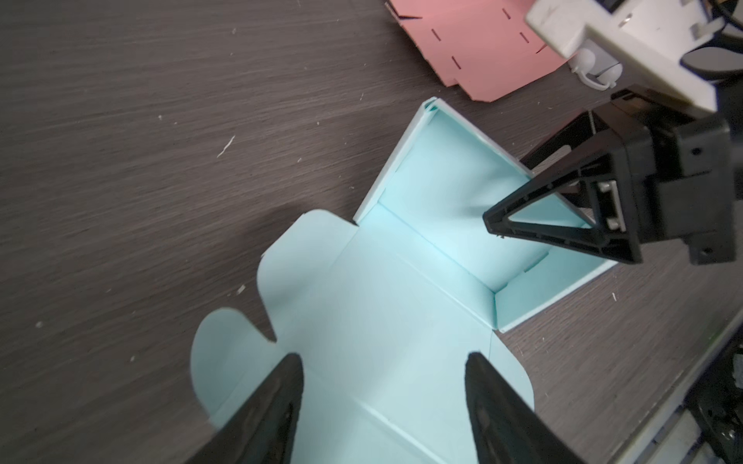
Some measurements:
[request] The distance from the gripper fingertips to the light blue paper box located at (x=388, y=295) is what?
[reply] The fingertips are 0.093 m from the light blue paper box located at (x=388, y=295).
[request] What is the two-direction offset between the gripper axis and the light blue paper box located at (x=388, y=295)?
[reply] The sideways and vertical offset from the gripper's axis to the light blue paper box located at (x=388, y=295) is 0.007 m to the right and 0.041 m down.
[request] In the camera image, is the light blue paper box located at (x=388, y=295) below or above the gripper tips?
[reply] The light blue paper box located at (x=388, y=295) appears above the gripper tips in the camera image.
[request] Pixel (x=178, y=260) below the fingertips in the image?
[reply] No.
